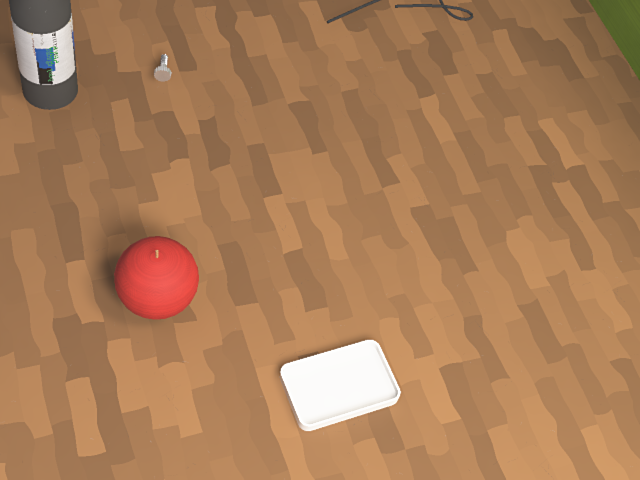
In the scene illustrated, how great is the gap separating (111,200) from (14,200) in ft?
0.320

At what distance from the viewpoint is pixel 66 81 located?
1121 mm

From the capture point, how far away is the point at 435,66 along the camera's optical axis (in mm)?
1258

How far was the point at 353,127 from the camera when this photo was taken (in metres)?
1.187

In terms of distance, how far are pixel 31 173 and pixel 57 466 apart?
1.070 feet

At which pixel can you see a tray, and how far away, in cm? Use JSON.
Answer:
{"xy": [339, 385], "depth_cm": 100.0}

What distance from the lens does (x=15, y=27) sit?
1056 millimetres

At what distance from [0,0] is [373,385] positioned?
2.088ft

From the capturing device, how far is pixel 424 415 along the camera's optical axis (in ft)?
3.273

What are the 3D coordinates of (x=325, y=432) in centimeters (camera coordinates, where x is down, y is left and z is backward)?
(17.9, -0.5, -97.4)

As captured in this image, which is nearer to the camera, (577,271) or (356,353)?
(356,353)

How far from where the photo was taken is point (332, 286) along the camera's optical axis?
106.5 centimetres

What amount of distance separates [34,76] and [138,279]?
0.931 ft

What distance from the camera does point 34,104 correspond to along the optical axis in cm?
114.1

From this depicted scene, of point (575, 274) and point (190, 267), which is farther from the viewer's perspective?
point (575, 274)

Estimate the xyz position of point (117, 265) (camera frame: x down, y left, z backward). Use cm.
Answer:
(2.4, 19.0, -98.4)

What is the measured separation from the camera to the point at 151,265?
965 millimetres
